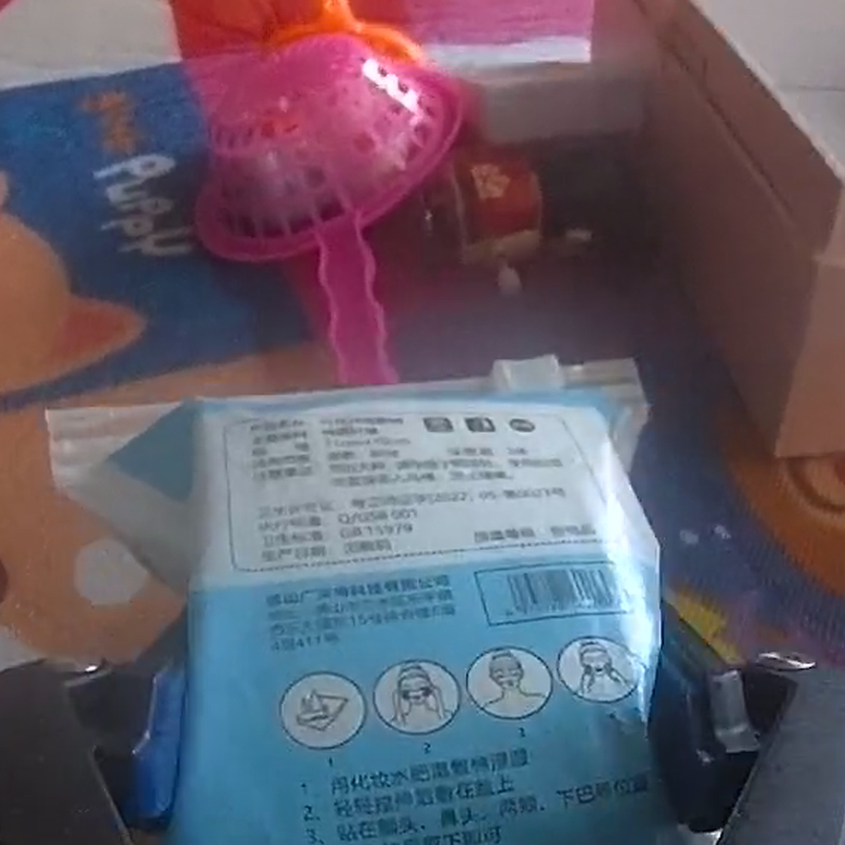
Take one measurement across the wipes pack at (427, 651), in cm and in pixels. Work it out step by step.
True size: about 5.4 cm
Edge pixels: (188, 677), (656, 628)
Apparent size = sqrt((656 - 188)^2 + (677 - 628)^2) = 471 px
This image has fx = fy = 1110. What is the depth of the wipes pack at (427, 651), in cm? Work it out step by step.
Depth = focal length * true size / apparent size = 1110 * 5.4 / 471 = 12.7 cm
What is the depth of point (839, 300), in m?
0.208
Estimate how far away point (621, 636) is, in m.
0.123
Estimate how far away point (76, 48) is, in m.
0.410
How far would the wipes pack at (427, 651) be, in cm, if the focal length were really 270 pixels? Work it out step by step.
Depth = focal length * true size / apparent size = 270 * 5.4 / 471 = 3.1 cm
